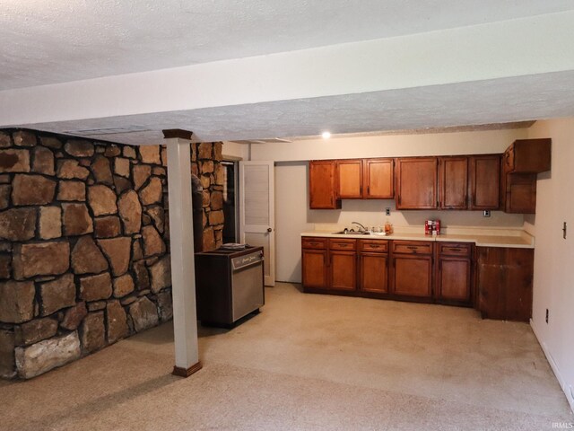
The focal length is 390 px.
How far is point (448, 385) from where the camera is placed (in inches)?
119

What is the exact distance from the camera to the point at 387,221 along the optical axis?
19.3 ft

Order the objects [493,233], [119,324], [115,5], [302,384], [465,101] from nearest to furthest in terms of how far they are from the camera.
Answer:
[115,5], [465,101], [302,384], [119,324], [493,233]

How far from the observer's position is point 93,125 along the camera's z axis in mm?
2834

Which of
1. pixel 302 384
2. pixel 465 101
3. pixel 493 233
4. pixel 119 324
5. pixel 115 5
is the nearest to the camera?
pixel 115 5

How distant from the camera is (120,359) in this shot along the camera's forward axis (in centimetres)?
357

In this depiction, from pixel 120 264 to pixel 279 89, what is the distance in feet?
9.14

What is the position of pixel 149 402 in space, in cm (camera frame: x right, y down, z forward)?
(-100, 136, 284)

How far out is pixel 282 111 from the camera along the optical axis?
2.36 metres

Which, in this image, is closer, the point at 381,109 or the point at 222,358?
the point at 381,109

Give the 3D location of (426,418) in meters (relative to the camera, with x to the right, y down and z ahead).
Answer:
(0.93, 1.35, 2.59)

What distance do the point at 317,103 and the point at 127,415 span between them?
2.42 m

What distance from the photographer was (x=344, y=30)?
69.3 inches

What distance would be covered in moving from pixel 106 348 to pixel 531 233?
190 inches

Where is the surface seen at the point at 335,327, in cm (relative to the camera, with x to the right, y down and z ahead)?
(55, 125, 436)

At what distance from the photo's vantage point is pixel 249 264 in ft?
15.2

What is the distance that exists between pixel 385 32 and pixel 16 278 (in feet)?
10.6

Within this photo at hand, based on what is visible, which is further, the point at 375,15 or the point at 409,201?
the point at 409,201

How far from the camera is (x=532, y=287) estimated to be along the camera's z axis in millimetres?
4328

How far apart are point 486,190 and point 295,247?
9.62 feet

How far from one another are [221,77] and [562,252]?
9.45 feet

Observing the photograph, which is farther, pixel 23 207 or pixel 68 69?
pixel 23 207

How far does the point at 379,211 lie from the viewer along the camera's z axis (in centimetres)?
592
